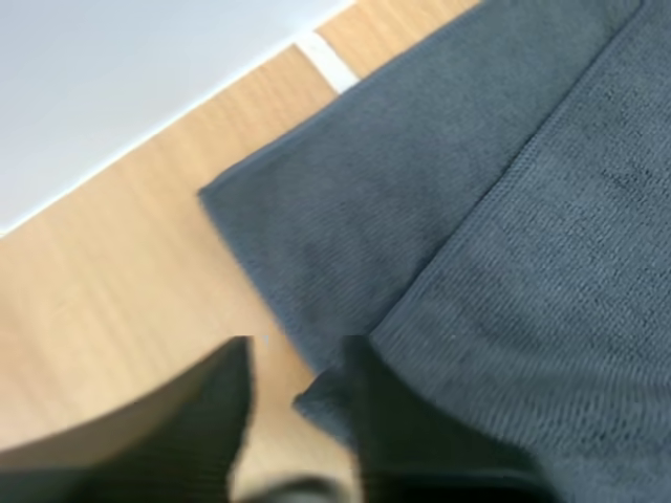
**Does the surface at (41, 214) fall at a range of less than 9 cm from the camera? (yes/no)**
No

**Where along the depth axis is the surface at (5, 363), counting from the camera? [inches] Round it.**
6 in

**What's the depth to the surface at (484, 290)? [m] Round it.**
0.16 m

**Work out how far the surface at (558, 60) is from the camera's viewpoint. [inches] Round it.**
7 in

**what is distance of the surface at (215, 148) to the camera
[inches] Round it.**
7 in

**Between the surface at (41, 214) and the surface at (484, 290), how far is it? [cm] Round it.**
18 cm

